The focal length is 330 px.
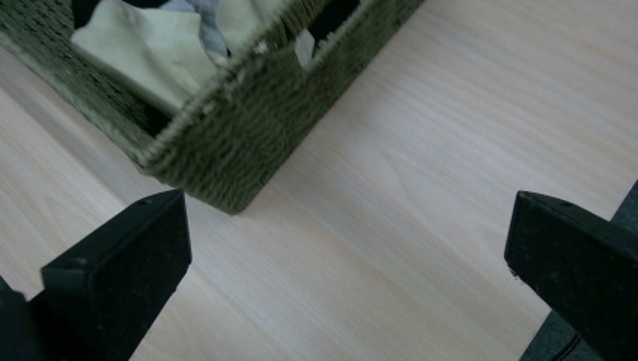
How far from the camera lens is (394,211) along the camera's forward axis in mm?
229

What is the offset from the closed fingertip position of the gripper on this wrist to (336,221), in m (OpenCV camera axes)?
(0.004, 0.021, 0.120)

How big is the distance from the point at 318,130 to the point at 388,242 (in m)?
0.099

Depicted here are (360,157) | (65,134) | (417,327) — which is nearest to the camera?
(417,327)

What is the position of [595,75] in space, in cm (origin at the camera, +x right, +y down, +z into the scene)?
(20.0, -7.6, 23.4)

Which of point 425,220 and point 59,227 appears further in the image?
point 59,227

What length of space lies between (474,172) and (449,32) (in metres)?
0.115

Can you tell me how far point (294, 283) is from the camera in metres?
0.227

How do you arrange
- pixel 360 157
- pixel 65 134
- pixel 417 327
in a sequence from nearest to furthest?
pixel 417 327, pixel 360 157, pixel 65 134

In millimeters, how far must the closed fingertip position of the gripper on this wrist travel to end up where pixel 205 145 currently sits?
79

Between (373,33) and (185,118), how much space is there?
0.498 ft

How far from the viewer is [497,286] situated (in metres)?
0.210

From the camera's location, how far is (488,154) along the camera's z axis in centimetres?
23.0

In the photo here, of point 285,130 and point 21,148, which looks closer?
point 285,130

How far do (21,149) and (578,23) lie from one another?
465 millimetres

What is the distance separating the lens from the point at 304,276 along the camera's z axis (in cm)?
22.7

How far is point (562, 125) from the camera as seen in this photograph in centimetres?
22.9

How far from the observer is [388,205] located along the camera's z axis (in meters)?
0.231

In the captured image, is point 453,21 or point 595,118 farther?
point 453,21

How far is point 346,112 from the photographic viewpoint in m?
0.251

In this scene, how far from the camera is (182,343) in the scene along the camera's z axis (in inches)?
8.95

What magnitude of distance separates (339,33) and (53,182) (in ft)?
0.859

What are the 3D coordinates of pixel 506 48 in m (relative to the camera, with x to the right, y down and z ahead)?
(0.144, -0.101, 0.247)

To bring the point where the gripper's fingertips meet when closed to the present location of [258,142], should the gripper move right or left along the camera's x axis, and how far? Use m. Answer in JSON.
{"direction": "left", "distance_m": 0.044}

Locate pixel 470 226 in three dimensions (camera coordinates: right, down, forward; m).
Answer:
(0.104, 0.031, 0.221)

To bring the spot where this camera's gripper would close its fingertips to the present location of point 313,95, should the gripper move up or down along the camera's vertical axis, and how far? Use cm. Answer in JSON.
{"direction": "up", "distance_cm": 6.4}

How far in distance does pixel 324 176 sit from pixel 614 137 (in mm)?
202
